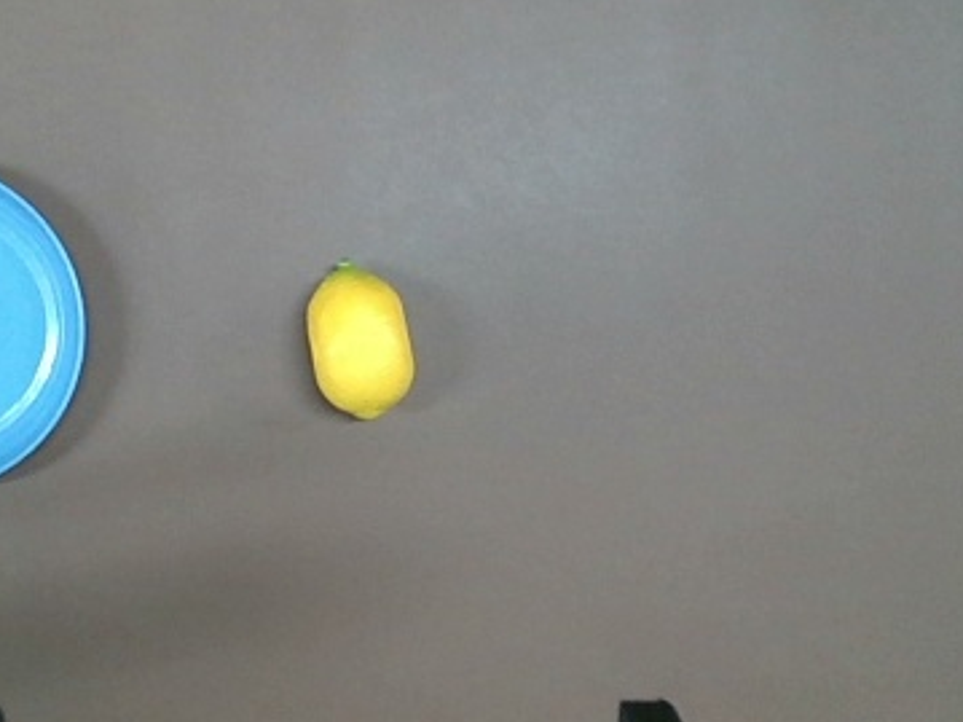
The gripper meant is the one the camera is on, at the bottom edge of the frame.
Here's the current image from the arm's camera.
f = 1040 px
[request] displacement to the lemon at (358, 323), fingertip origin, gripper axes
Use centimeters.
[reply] 0.0 centimetres to the right, 2.0 centimetres up and 42.6 centimetres forward to reach the lemon at (358, 323).
